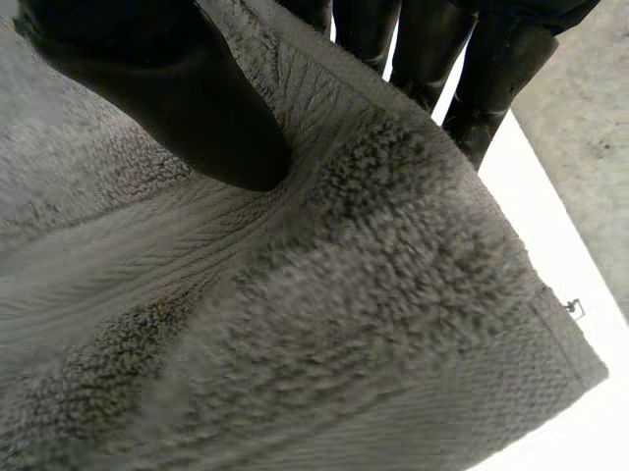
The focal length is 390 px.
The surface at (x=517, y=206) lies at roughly 0.485 m from the camera.
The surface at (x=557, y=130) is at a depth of 0.541 m.
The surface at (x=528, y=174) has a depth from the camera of 0.527 m.
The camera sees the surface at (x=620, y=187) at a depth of 0.492 m.
